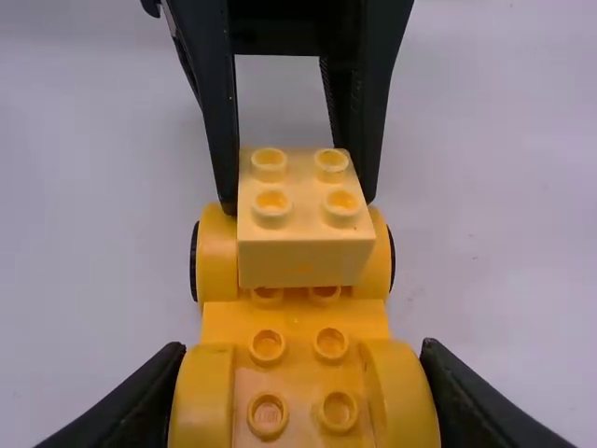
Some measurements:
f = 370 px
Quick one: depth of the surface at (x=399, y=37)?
It's about 4 inches away.
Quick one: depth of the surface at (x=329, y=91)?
It's about 5 inches away.
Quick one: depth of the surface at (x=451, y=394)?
It's about 3 inches away.
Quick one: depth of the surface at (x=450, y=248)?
It's about 6 inches away.
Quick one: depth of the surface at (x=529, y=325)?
It's about 5 inches away.
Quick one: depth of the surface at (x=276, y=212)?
It's about 3 inches away.
